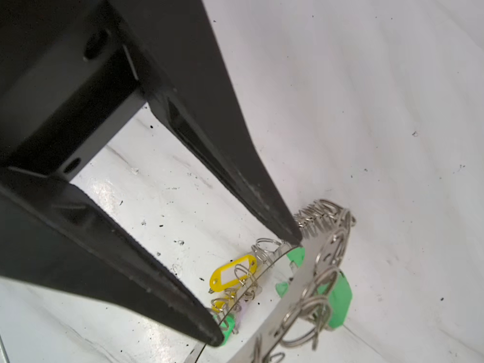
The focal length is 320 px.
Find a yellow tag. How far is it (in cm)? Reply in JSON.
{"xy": [216, 284], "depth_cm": 29.5}
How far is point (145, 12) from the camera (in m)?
0.073
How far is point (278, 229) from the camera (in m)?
0.105
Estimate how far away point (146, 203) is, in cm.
29.8
